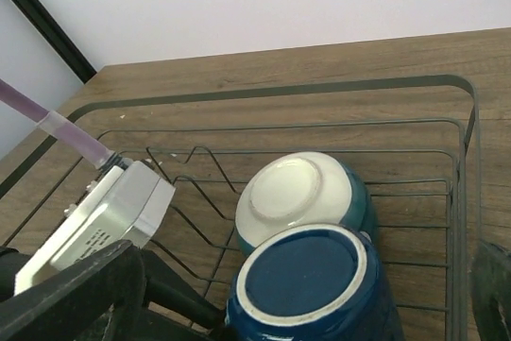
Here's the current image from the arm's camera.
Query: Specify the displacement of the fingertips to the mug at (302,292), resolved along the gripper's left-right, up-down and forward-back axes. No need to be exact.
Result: left: 0 centimeters, down: 7 centimeters and forward: 5 centimeters
